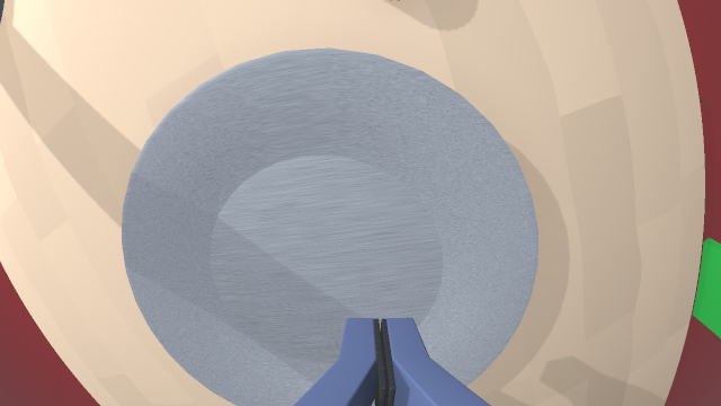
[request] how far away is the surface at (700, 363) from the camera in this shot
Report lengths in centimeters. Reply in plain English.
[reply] Approximately 121.8 cm.
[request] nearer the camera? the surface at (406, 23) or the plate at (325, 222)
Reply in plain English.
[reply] Closer: the surface at (406, 23)
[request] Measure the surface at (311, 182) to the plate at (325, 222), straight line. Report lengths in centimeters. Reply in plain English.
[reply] Somewhere around 2.3 cm.
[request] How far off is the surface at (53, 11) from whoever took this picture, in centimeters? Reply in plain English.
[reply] Approximately 13.9 cm.
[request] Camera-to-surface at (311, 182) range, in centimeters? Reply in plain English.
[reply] 17.5 cm.
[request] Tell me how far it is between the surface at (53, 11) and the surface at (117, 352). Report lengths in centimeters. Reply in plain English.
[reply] Around 27.0 cm, point to point.
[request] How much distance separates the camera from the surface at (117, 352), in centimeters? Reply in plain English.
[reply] The surface at (117, 352) sits about 21.9 cm away.
